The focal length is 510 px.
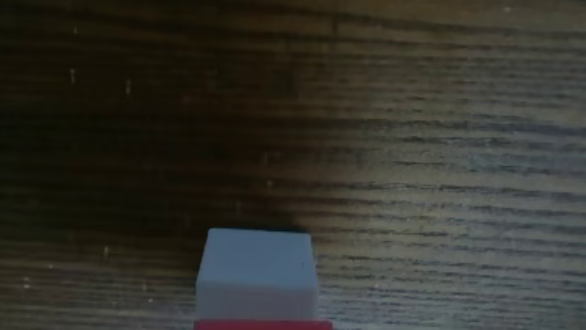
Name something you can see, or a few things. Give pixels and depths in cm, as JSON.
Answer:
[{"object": "small white cube", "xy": [258, 274], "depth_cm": 11.0}]

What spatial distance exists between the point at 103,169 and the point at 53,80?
0.02m

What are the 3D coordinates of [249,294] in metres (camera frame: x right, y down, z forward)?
(-0.009, 0.027, 0.105)

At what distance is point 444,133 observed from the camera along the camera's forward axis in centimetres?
12.4

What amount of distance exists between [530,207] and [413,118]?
0.128 feet

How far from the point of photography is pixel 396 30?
11.7 cm

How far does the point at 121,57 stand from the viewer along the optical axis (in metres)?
0.11

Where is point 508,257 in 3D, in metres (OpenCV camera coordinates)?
(0.056, 0.024, 0.135)

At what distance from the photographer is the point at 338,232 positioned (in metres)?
0.13

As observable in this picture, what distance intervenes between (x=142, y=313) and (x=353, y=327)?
0.190 feet

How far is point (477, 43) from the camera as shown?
118mm

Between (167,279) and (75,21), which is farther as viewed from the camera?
(167,279)

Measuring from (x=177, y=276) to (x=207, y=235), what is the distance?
0.01 meters

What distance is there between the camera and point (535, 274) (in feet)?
0.45

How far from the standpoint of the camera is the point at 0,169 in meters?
0.12

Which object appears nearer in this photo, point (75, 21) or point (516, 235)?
point (75, 21)

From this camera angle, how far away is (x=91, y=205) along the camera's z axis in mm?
124
